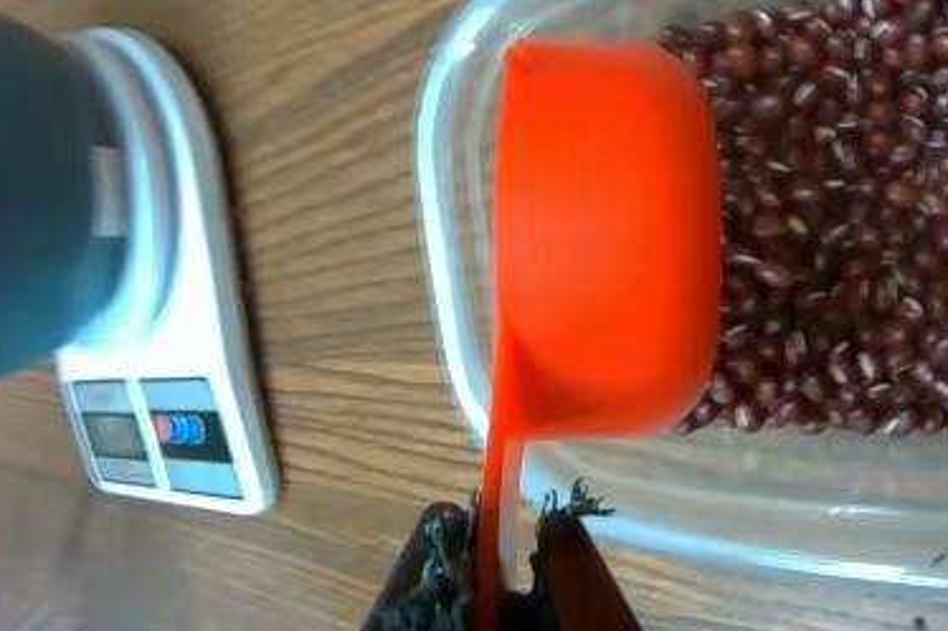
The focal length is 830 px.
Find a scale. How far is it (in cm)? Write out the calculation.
Pixel: (155, 368)
Edge pixels: (98, 29), (181, 505)
Apparent span = sqrt((181 - 98)^2 + (505 - 29)^2) = 483 px
Actual span ≈ 21.6 cm
Distance from the camera = focal length * actual span / apparent span = 830 * 21.6 / 483 = 37.1 cm
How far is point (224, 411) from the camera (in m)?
0.338
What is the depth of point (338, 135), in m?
0.306
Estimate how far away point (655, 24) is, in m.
0.182
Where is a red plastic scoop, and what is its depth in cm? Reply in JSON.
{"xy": [604, 150], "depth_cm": 8.9}
